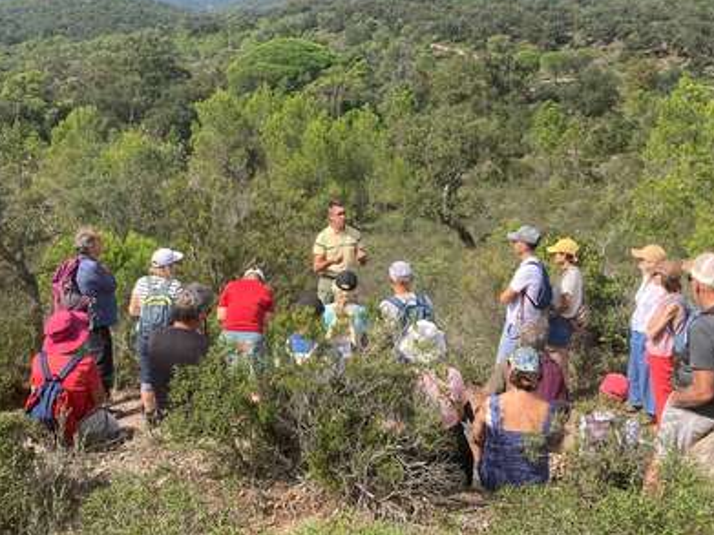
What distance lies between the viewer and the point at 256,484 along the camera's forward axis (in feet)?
13.7

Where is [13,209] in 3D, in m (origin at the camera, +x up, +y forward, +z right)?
(0.79, 9.40, -4.61)

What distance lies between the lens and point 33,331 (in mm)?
8418

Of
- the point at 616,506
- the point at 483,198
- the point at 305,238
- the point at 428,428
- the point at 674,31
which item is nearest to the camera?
the point at 616,506

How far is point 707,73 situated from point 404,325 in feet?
204

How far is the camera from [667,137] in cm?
2007

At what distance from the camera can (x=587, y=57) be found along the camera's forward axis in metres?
64.0

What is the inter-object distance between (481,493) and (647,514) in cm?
161

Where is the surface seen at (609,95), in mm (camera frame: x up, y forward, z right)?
(11746, 49906, 17124)

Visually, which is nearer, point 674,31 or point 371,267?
point 371,267

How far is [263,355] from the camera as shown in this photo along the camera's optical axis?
4316 millimetres

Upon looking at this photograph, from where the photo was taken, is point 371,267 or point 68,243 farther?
point 371,267

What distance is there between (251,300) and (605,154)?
28.9 metres

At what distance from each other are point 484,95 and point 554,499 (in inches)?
1856

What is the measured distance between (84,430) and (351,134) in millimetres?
25714

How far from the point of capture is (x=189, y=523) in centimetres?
307

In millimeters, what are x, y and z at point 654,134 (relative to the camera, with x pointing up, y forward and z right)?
(3812, 20936, 8444)

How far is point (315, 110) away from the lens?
32.8m

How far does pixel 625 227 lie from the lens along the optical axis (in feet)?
43.2

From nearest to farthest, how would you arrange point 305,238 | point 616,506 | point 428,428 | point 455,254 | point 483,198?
point 616,506 → point 428,428 → point 305,238 → point 455,254 → point 483,198

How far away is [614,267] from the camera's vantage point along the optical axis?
433 inches

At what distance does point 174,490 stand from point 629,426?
7.45 feet

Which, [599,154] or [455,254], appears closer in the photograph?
[455,254]
